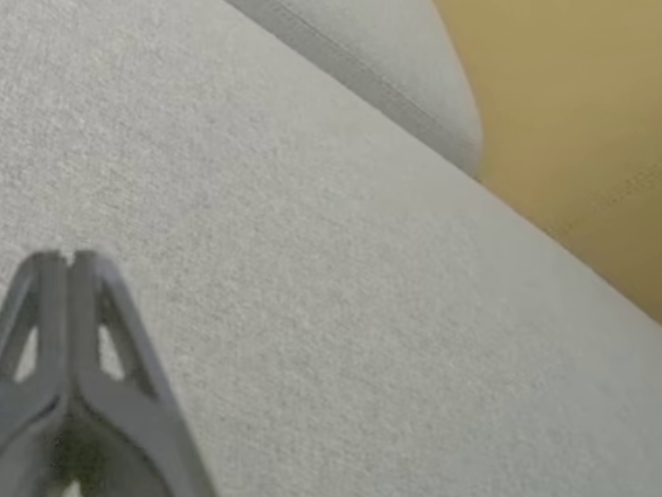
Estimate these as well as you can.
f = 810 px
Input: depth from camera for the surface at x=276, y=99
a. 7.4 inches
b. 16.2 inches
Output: b.
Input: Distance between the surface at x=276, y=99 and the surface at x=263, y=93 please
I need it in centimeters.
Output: 1.2 centimeters
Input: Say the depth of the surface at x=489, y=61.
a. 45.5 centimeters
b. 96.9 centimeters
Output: b.
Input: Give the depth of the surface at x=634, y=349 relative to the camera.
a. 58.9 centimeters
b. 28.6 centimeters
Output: a.
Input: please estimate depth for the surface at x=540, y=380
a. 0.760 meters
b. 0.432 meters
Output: b.
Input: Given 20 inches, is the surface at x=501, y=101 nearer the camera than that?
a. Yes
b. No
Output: b.
